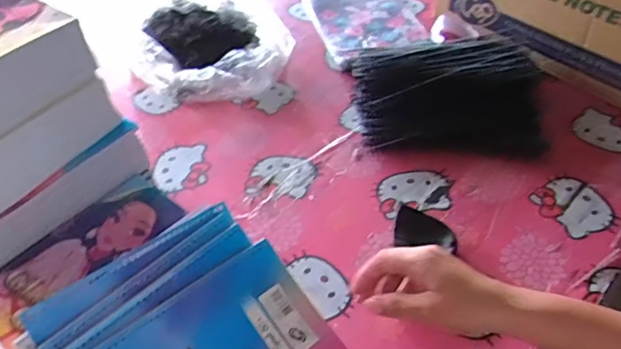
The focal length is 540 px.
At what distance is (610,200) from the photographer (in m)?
0.600

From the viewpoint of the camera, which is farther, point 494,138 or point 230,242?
point 494,138

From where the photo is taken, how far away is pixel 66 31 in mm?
484

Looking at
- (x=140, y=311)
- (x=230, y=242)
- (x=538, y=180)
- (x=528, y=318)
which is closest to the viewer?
(x=528, y=318)

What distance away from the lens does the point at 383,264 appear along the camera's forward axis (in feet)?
1.484

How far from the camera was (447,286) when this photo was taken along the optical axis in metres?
0.419

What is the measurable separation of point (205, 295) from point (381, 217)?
221 mm

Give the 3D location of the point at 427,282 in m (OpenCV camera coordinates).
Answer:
(0.093, 0.085, 0.428)

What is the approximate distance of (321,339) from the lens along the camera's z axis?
489 millimetres

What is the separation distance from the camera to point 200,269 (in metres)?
0.486

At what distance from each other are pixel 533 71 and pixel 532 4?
10.2 cm

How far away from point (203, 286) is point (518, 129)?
0.422 meters

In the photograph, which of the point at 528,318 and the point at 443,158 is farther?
the point at 443,158

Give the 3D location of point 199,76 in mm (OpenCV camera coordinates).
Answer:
(-158, -139, 767)

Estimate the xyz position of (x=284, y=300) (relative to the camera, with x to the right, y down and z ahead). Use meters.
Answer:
(-0.024, 0.117, 0.499)

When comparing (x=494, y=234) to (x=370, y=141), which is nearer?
(x=494, y=234)

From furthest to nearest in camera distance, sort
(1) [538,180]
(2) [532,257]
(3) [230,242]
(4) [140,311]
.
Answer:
(1) [538,180] > (2) [532,257] > (3) [230,242] > (4) [140,311]

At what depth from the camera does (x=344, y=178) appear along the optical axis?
65.3 centimetres

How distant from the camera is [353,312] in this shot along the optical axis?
0.524 metres

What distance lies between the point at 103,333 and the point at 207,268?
0.329 feet

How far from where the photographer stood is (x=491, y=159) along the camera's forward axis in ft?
2.140

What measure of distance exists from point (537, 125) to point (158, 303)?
1.595ft

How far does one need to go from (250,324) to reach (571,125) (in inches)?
18.72
